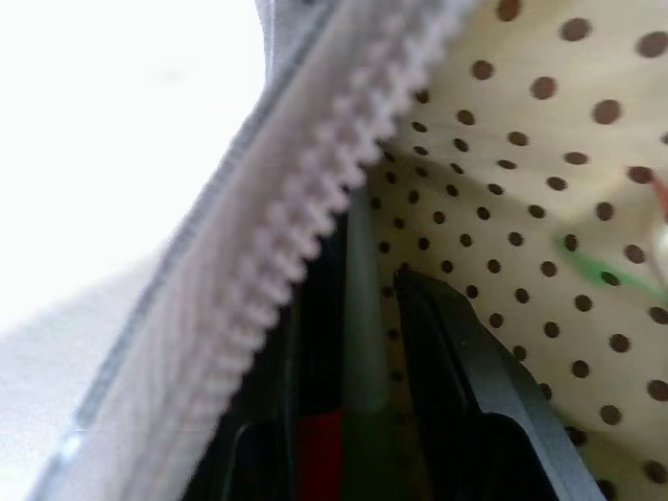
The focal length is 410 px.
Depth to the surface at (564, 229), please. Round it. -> 8 cm
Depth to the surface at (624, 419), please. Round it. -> 7 cm
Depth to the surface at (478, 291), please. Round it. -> 9 cm
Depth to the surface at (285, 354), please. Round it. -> 7 cm
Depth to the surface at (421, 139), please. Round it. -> 9 cm
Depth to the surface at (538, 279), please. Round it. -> 8 cm
